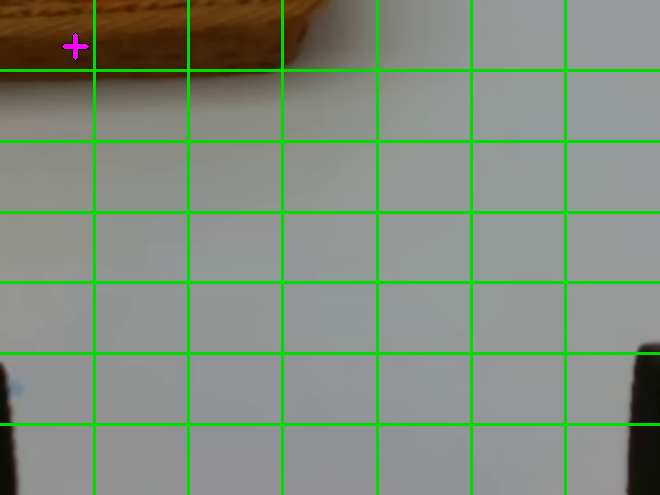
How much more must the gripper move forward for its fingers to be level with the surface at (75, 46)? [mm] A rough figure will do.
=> Roughly 403 millimeters.
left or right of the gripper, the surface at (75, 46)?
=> Confirmed: left.
